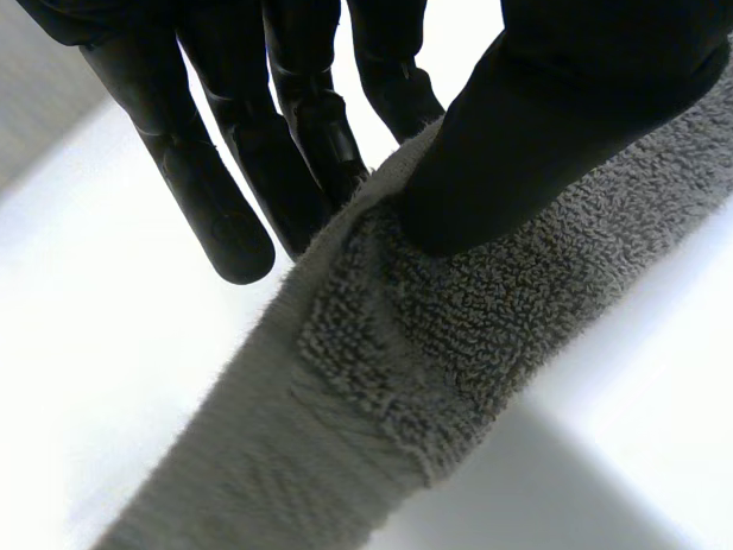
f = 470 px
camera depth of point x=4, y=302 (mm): 537
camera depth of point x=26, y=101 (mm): 606
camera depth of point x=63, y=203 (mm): 594
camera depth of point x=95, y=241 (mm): 524
